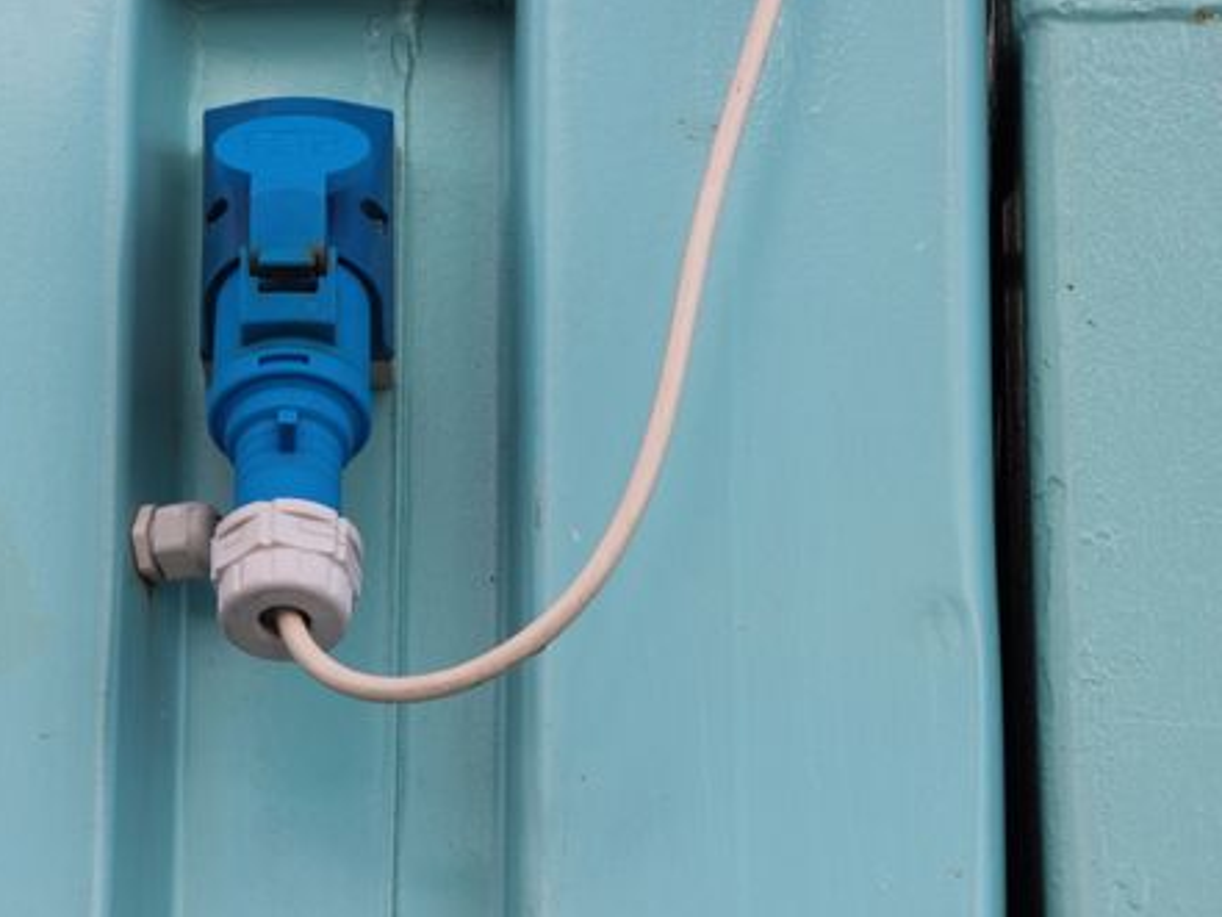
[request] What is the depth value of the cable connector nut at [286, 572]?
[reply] Approx. 1.30m
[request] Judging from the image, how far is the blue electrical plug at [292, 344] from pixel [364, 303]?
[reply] Approx. 0.05m
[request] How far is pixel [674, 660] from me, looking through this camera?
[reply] Approx. 1.36m
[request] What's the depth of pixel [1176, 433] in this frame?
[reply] Approx. 1.37m
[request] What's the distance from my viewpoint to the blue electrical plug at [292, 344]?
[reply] Approx. 1.37m
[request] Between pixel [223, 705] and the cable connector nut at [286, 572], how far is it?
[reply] Approx. 0.16m
